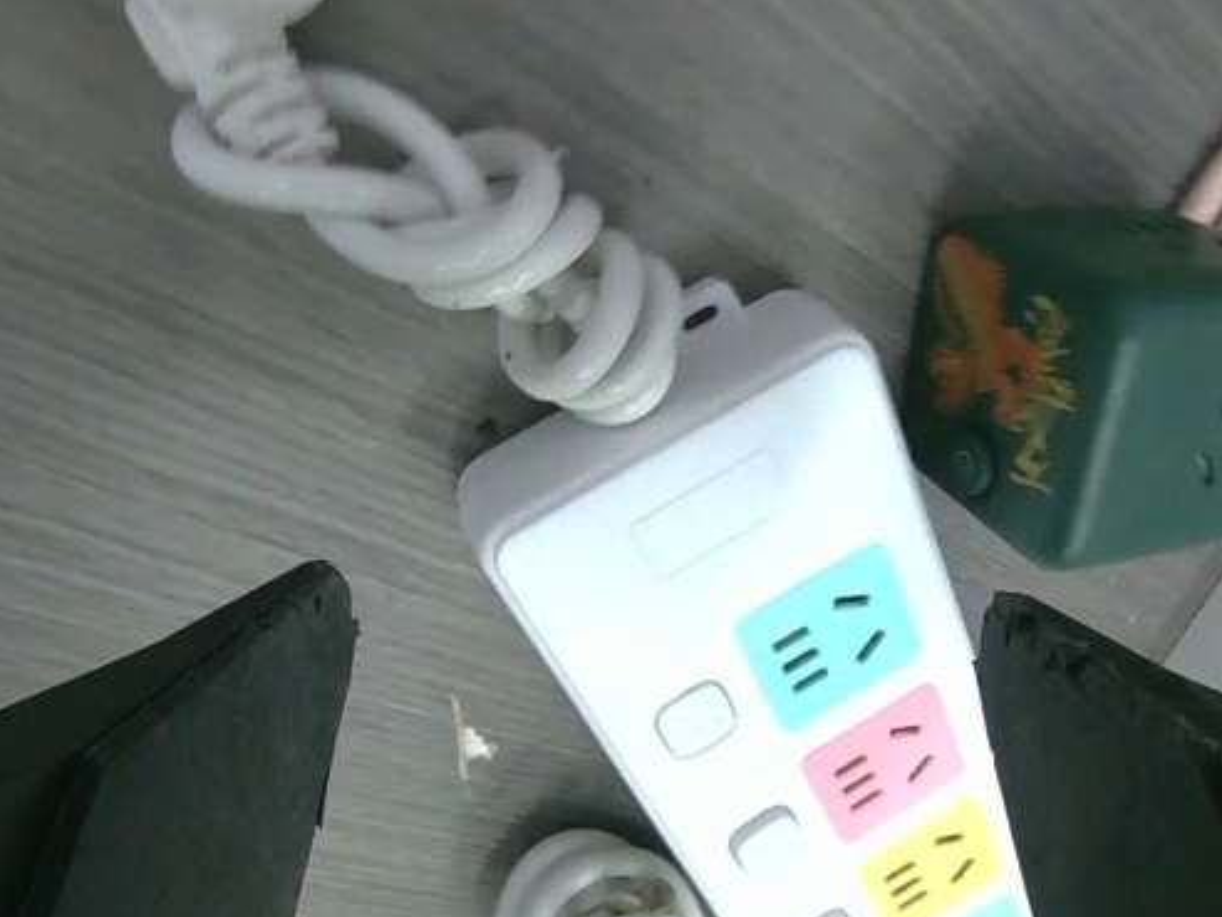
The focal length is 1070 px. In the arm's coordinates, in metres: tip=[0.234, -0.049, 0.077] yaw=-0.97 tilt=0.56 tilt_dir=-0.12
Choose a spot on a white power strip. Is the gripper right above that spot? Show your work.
White power strip: at (707, 544)
Going straight down, the gripper lands at: (583, 486)
Gap right in the picture ~ 0.023 m
Gap up in the picture ~ -0.016 m
Picture right, in the arm's axes = (cos(yaw), sin(yaw)) = (cos(-0.97), sin(-0.97)) = (0.565, -0.825)
Picture up, in the arm's axes = (-sin(yaw), cos(yaw)) = (0.825, 0.565)
Move = gap right * picture right + gap up * picture up = 0.023 * (0.565, -0.825) + (-0.016) * (0.825, 0.565) = (0.000, -0.028) m
Goal = tip + move = (0.234, -0.049) + (0.000, -0.028) = (0.234, -0.077) m
Distance to move = sqrt(0.000**2 + (-0.028)**2) = 0.028 m
Lined up (within 0.02 m)? 0.028 >= 0.02, so no
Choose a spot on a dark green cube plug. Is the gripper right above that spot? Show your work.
Dark green cube plug: at (1124, 355)
Going straight down, the gripper lands at: (583, 486)
Gap right in the picture ~ 0.087 m
Gap up in the picture ~ 0.021 m
Picture right, in the arm's axes = (cos(yaw), sin(yaw)) = (cos(-0.97), sin(-0.97)) = (0.565, -0.825)
Picture up, in the arm's axes = (-sin(yaw), cos(yaw)) = (0.825, 0.565)
Move = gap right * picture right + gap up * picture up = 0.087 * (0.565, -0.825) + 0.021 * (0.825, 0.565) = (0.066, -0.060) m
Goal = tip + move = (0.234, -0.049) + (0.066, -0.060) = (0.300, -0.109) m
Distance to move = sqrt(0.066**2 + (-0.060)**2) = 0.089 m
Lined up (within 0.02 m)? 0.089 >= 0.02, so no
